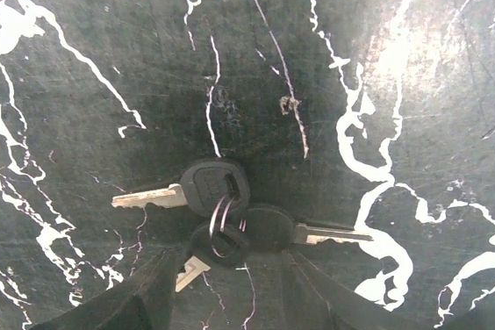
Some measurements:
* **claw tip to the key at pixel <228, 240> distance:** 0.7 cm
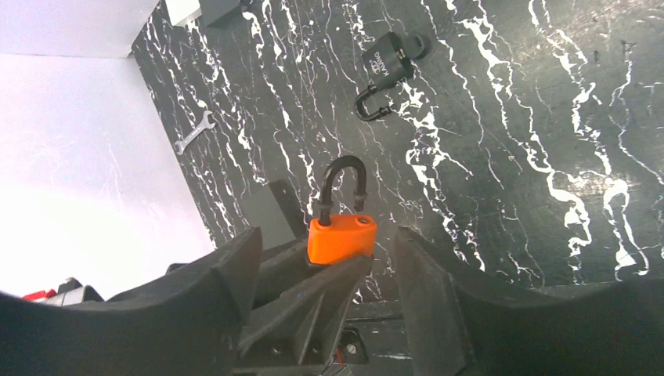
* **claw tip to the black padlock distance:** 33.1 cm
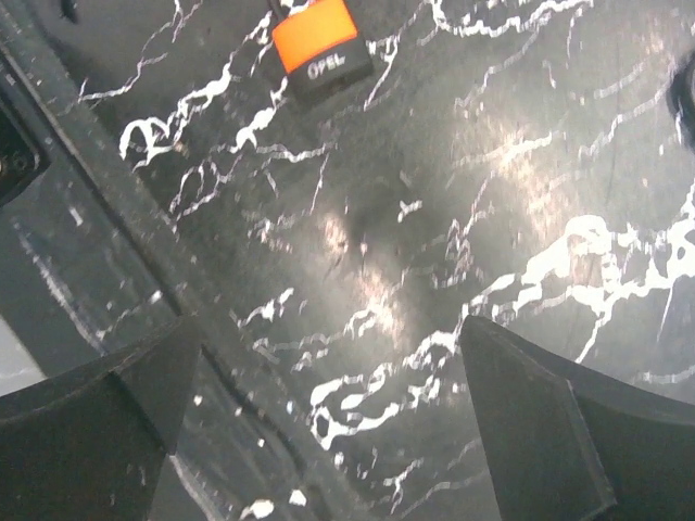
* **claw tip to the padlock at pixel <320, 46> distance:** 16.3 cm
